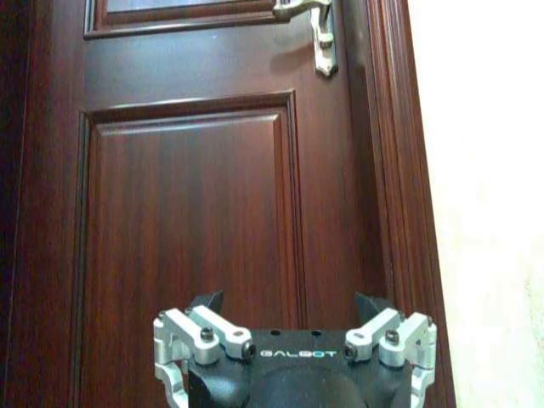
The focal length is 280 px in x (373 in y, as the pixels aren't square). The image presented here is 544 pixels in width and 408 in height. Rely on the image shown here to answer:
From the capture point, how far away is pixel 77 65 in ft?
1.91

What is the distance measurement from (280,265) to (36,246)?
0.47 meters

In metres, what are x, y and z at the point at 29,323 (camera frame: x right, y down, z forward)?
(-0.456, 0.160, 0.512)

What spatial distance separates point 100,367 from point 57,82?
44.5 centimetres

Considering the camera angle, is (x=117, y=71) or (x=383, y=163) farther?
(x=117, y=71)

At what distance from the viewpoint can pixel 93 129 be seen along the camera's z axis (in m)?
0.57

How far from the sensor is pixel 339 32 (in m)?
0.57

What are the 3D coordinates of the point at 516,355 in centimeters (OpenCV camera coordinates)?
(35.1, 15.9, 39.5)

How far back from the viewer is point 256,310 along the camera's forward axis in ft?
1.69

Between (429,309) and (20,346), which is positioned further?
(20,346)

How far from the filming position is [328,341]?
0.15m

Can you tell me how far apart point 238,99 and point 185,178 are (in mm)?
162

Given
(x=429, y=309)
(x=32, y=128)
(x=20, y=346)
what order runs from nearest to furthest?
(x=429, y=309) → (x=20, y=346) → (x=32, y=128)

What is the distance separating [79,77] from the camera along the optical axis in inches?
22.74

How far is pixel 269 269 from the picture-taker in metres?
0.52

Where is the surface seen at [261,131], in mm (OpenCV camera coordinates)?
(-26, -117, 557)

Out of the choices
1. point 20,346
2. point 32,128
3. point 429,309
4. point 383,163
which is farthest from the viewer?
point 32,128

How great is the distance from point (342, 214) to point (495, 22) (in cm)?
35.5

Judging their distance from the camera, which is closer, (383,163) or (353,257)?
(383,163)

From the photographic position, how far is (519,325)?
1.313ft

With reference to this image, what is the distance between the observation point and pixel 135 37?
1.934 feet

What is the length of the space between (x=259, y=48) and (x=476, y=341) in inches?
21.47

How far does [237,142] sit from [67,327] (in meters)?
0.41
